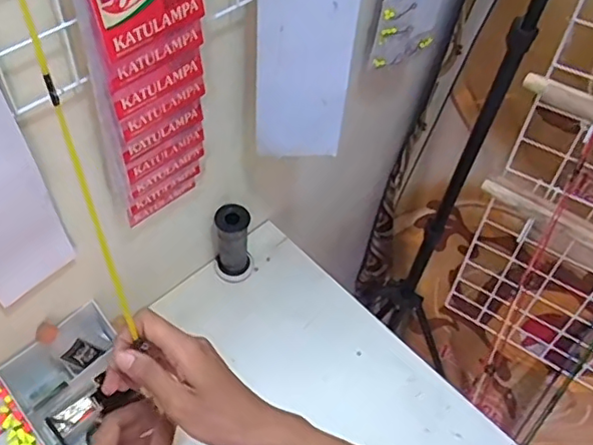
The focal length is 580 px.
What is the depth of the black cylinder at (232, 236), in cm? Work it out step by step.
Edge pixels: (232, 203), (232, 278)
Physical size ~ 11.0 cm
Size in pixels = 278 - 203 = 75 px
Distance from the camera = focal length * physical size / size in pixels = 580 * 11.0 / 75 = 85.1 cm
